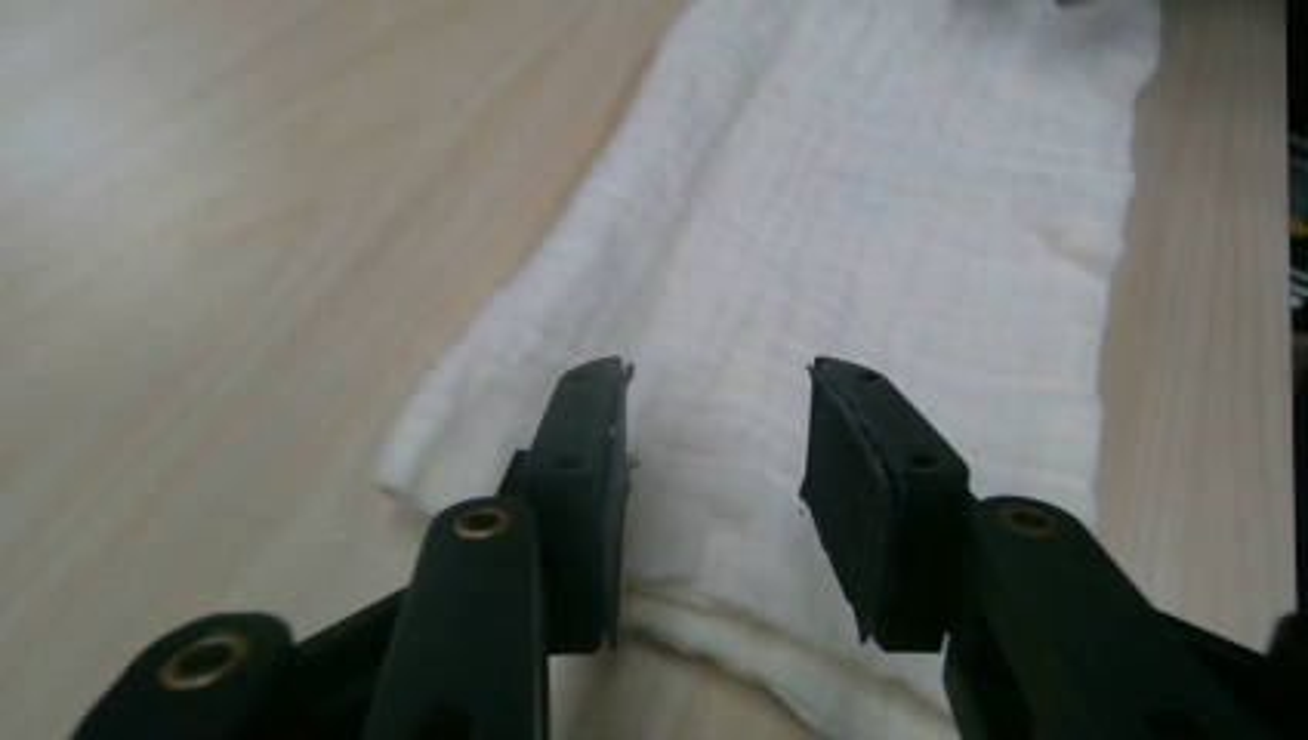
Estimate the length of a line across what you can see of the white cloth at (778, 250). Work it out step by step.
Physical size ≈ 14.3 cm
Edge pixels: (605, 152), (1096, 430)
Size in pixels = √((1096 - 605)² + (430 - 152)²) = 564 px
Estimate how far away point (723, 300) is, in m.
0.165
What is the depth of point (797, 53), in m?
0.219
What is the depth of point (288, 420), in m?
0.137
